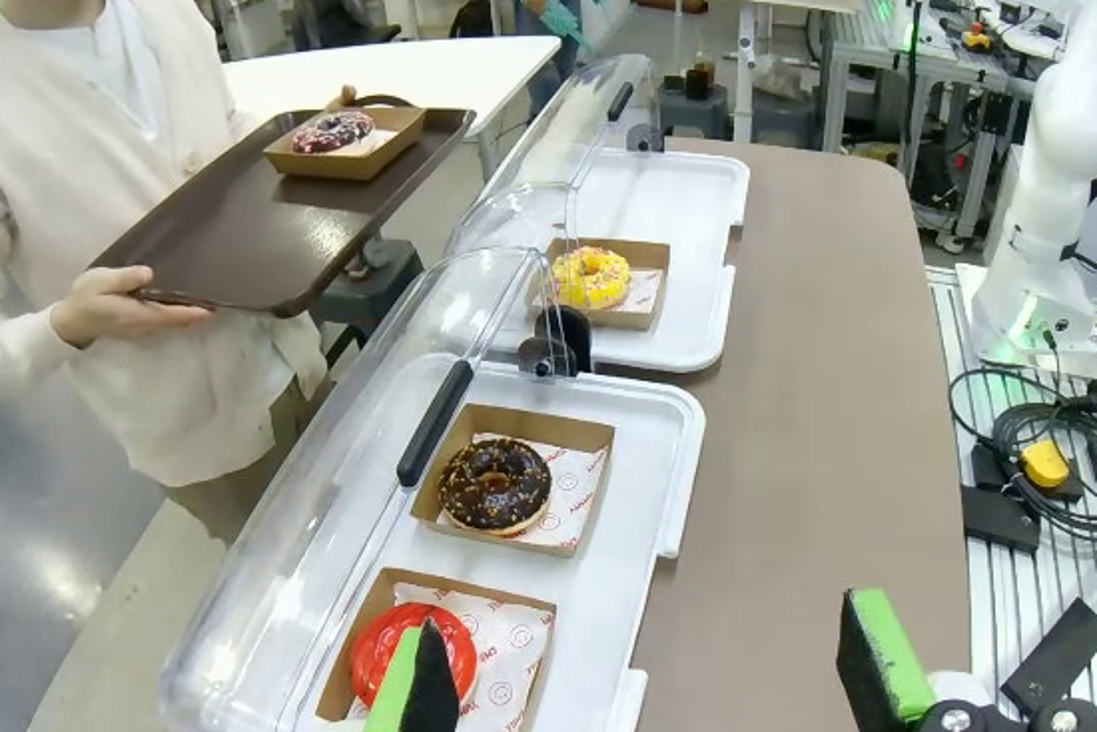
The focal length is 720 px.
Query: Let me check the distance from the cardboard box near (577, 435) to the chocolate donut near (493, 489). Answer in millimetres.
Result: 95 millimetres
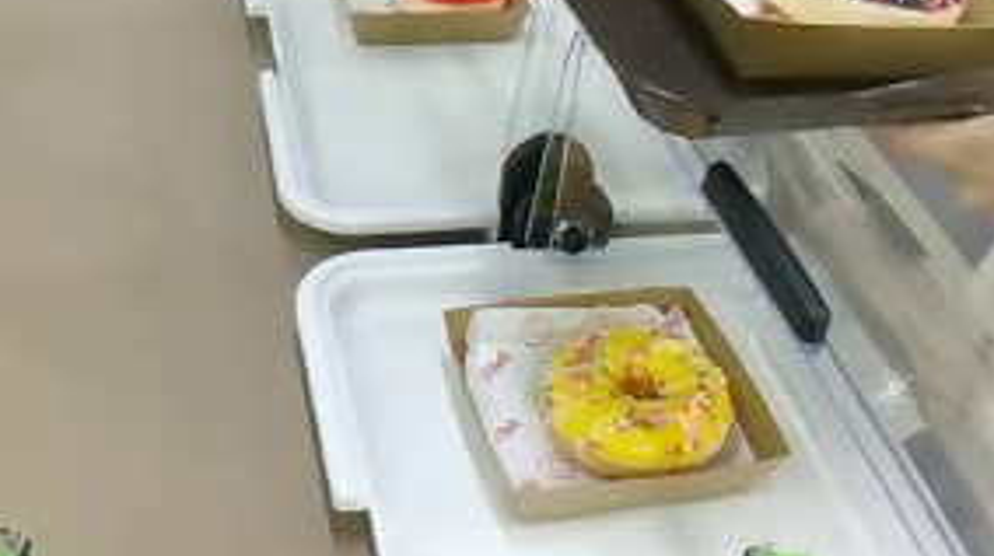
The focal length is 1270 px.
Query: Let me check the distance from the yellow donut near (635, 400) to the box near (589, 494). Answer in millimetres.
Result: 57 millimetres
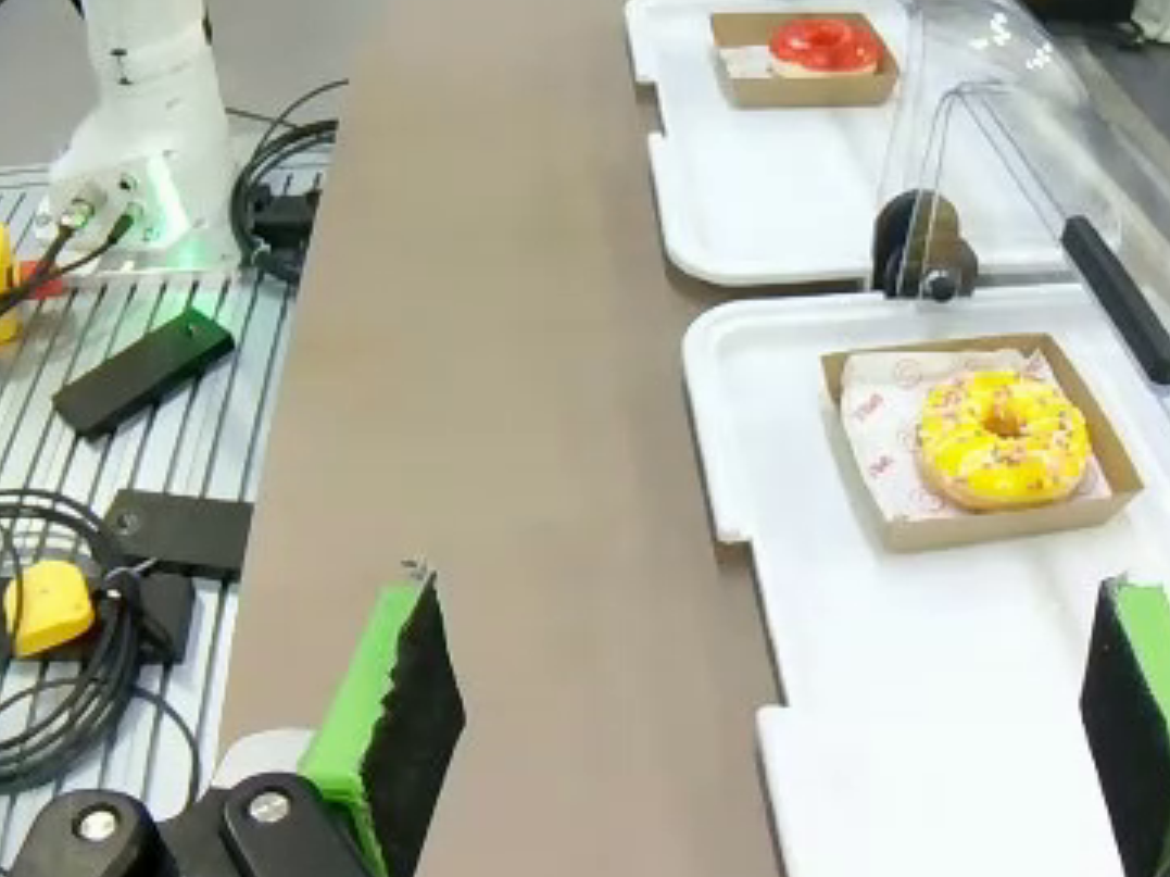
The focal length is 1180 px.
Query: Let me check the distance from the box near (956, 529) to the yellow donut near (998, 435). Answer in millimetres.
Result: 67 millimetres
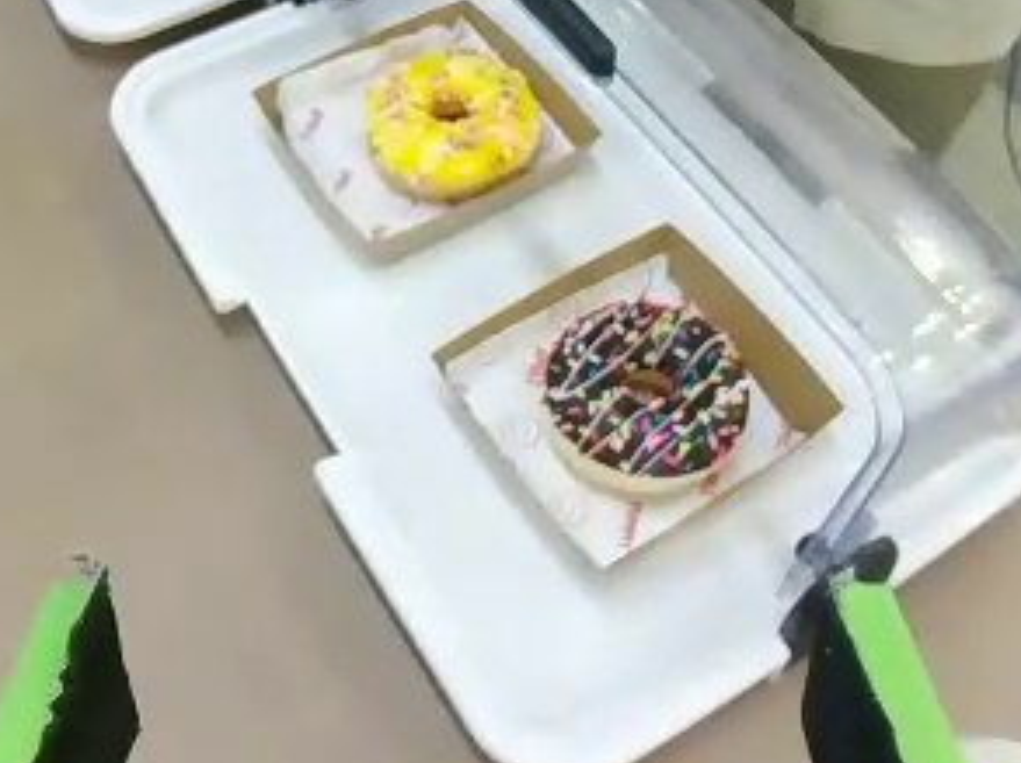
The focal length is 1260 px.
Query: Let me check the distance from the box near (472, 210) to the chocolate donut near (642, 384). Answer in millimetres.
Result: 138 millimetres
